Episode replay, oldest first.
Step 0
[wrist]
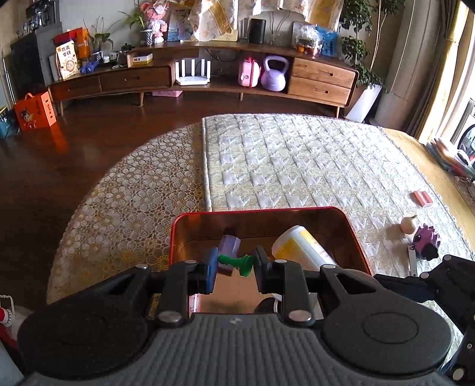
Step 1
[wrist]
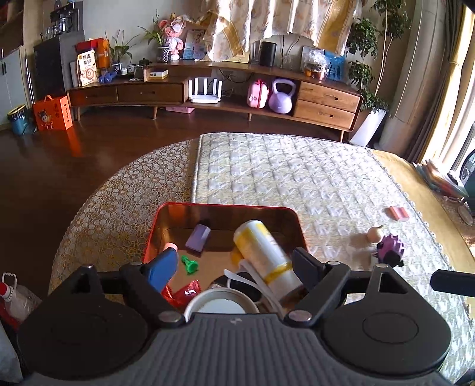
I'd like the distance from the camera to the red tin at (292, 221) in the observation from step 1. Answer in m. Roughly 0.288m from the viewpoint.
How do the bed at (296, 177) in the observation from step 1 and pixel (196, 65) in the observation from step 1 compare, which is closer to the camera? The bed at (296, 177) in the observation from step 1.
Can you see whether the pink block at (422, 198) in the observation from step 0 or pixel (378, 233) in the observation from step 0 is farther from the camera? I think the pink block at (422, 198) in the observation from step 0.
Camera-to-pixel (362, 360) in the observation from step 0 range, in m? It's 0.037m away.
